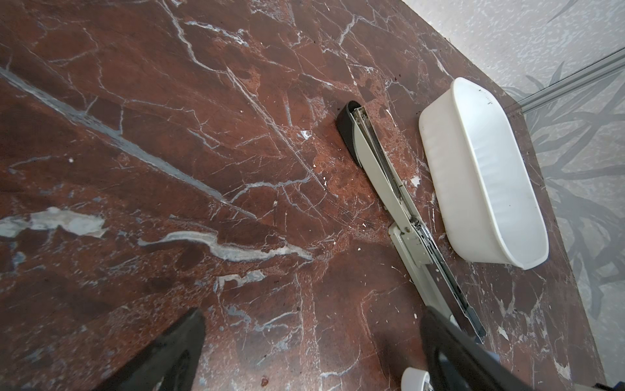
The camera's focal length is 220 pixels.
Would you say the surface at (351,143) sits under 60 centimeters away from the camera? yes
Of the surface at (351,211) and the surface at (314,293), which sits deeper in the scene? surface at (351,211)
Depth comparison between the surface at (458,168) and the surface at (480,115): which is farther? surface at (480,115)
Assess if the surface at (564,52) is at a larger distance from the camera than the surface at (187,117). yes
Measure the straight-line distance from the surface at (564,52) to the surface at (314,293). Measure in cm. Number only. 87.0
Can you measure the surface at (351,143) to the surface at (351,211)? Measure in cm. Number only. 7.1
